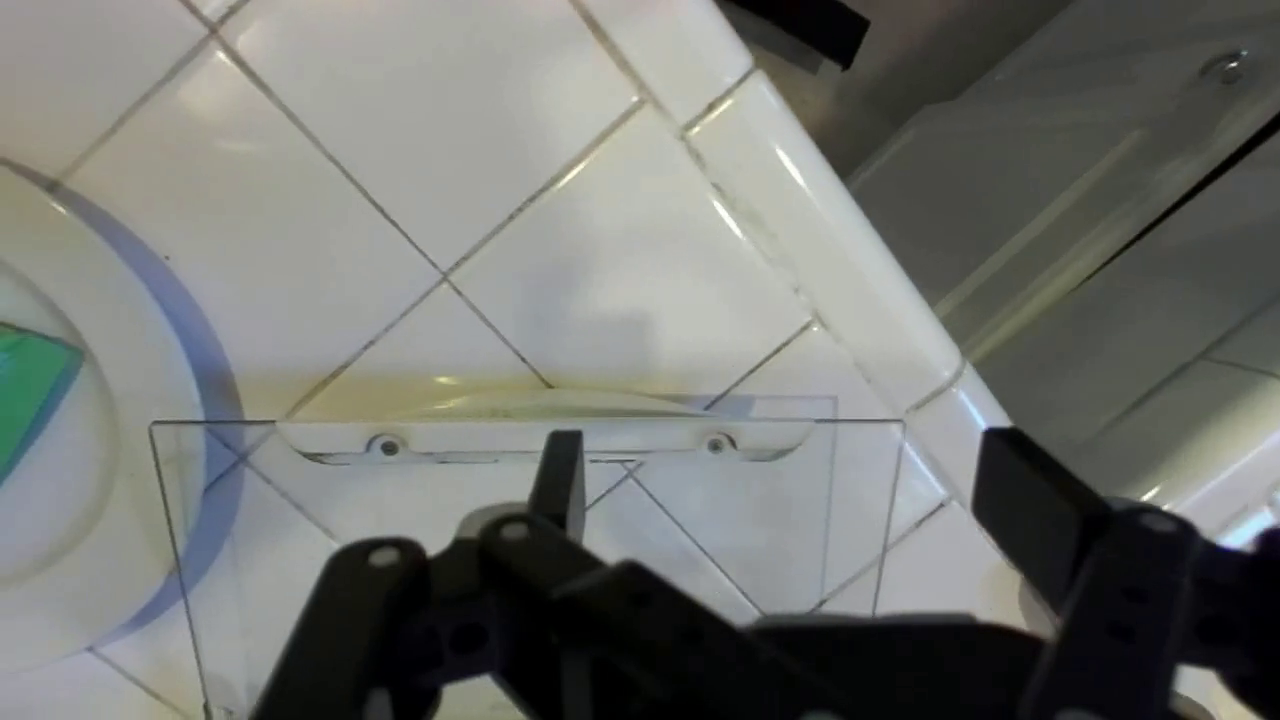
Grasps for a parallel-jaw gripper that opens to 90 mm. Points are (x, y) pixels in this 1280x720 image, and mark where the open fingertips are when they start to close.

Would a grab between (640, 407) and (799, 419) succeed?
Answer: No

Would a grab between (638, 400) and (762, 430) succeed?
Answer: No

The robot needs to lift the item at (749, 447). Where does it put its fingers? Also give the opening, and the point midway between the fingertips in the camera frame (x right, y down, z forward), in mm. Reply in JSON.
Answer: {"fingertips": [[691, 458], [697, 370]], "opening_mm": 38, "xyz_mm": [20, 21, 299]}

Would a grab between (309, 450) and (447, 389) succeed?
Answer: No

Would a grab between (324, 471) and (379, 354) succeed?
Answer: Yes

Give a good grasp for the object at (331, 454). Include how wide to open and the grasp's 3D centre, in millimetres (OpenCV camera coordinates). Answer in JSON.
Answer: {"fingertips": [[370, 354], [394, 483]], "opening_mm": 53, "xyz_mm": [-102, 22, 285]}

